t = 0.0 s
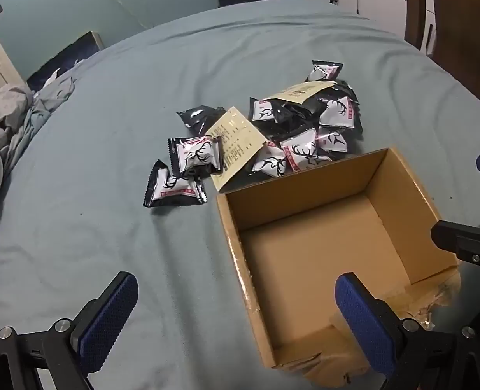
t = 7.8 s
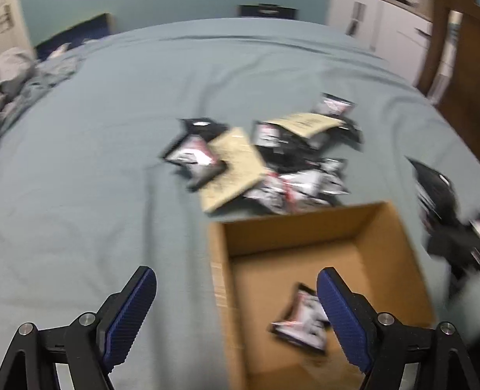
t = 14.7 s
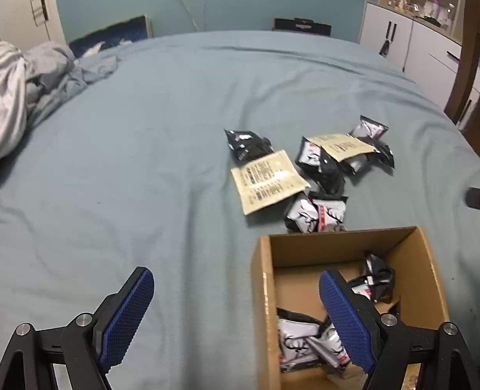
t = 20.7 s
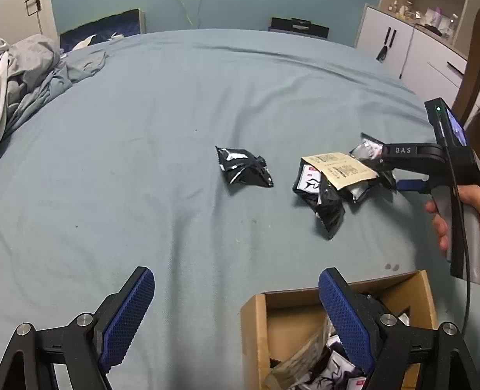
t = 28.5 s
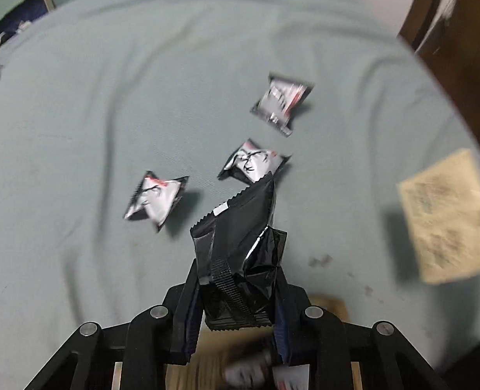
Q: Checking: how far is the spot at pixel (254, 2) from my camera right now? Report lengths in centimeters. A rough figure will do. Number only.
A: 38
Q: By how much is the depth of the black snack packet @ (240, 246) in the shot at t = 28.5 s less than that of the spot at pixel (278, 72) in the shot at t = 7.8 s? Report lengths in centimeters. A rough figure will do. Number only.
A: 38
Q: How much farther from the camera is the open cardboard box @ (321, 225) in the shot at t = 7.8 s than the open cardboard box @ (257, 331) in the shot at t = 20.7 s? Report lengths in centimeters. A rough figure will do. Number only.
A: 8
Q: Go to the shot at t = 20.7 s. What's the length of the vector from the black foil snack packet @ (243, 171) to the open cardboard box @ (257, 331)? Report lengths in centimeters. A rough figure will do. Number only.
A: 19
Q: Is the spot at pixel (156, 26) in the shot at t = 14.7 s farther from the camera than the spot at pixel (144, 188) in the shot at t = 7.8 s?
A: Yes.
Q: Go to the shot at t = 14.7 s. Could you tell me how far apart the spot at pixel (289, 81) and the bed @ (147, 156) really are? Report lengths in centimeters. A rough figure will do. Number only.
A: 36
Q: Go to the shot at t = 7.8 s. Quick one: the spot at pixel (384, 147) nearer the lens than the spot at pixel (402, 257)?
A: No.
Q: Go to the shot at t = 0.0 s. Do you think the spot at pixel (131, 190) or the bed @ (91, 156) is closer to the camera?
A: spot at pixel (131, 190)
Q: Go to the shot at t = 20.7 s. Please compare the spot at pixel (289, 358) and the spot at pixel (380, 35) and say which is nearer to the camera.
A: spot at pixel (289, 358)
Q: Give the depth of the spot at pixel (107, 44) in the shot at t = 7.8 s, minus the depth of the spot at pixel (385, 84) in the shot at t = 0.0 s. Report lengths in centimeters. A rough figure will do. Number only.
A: 29
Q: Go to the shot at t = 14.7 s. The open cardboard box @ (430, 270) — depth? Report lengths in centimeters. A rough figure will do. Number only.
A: 17
